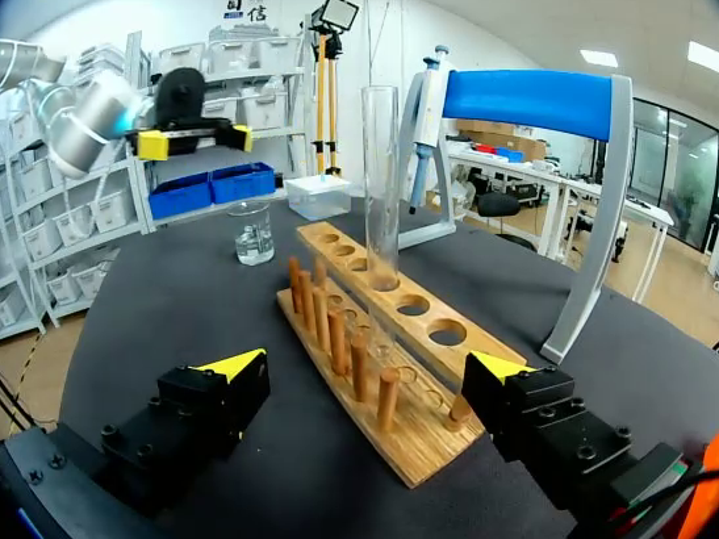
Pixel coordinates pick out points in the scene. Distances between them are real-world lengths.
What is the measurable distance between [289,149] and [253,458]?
7.532 feet

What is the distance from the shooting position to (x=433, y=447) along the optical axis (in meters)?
0.145

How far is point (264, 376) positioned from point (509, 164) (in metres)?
1.941

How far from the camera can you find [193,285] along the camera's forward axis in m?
0.343

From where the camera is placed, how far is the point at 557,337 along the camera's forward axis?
204 millimetres

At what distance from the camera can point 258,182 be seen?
1.601 metres

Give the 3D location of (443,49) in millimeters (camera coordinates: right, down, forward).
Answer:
(105, -278, 257)

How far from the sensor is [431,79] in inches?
10.55

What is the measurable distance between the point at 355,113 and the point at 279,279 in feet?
8.017

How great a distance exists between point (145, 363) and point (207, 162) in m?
2.125

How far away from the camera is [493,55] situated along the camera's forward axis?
2812 mm

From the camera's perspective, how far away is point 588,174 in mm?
3774

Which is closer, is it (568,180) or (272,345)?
(272,345)

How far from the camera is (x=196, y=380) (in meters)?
0.065

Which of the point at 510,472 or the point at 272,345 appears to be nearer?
the point at 510,472

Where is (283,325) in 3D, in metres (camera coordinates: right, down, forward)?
(-0.080, 0.059, 0.278)

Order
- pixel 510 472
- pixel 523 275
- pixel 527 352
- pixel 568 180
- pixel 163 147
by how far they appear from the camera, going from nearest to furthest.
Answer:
pixel 510 472, pixel 163 147, pixel 527 352, pixel 523 275, pixel 568 180

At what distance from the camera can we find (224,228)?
538 mm

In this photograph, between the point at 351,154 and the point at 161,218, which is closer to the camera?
the point at 161,218

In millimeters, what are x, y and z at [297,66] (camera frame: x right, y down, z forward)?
(-425, -1342, 1449)

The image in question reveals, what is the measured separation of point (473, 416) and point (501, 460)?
0.042 metres

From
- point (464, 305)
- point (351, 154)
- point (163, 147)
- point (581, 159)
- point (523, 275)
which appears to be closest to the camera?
point (163, 147)

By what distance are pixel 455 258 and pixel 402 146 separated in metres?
0.180
